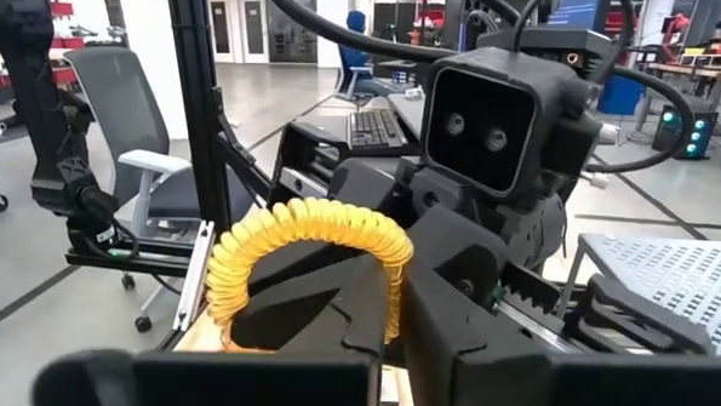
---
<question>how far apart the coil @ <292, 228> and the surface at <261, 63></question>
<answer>608.1 cm.</answer>
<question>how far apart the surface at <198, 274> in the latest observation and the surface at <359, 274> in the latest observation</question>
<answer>50.7 cm.</answer>
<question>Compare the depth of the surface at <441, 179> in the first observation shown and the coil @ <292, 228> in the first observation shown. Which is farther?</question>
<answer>The surface at <441, 179> in the first observation shown.</answer>
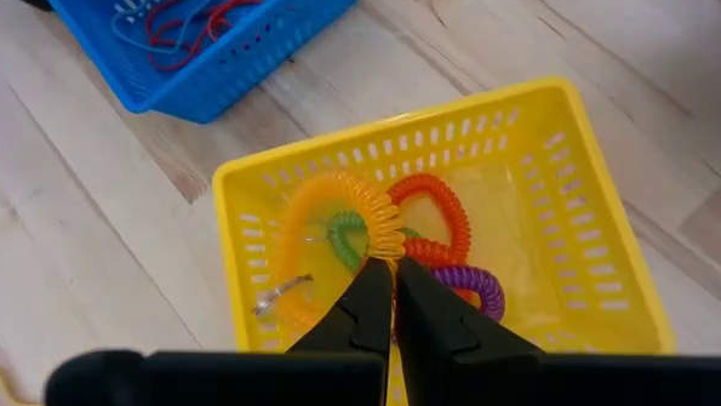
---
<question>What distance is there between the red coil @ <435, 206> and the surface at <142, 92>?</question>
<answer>16.0 cm.</answer>
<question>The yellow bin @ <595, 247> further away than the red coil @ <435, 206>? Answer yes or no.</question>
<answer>No.</answer>
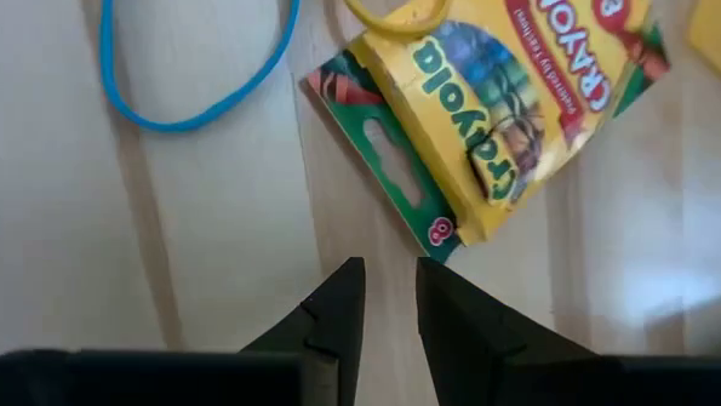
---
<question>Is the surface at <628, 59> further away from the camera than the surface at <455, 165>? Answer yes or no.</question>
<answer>Yes.</answer>
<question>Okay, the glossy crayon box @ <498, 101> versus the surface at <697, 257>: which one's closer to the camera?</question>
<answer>The glossy crayon box @ <498, 101>.</answer>
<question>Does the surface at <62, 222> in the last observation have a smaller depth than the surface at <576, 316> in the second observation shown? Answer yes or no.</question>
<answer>Yes.</answer>
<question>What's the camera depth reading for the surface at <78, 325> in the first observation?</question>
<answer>161.6 cm.</answer>
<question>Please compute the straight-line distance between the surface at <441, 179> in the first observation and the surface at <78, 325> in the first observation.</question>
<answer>197.0 cm.</answer>
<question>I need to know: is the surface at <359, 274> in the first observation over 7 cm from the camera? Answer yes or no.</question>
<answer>Yes.</answer>
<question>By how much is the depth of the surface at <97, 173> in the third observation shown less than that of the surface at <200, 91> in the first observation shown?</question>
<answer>40.3 cm.</answer>
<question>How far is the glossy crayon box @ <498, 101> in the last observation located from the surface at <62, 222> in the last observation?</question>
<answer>11.2 cm.</answer>
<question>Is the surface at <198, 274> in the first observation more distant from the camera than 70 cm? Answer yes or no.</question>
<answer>No.</answer>
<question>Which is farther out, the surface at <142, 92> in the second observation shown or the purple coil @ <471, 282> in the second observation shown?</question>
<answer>The surface at <142, 92> in the second observation shown.</answer>
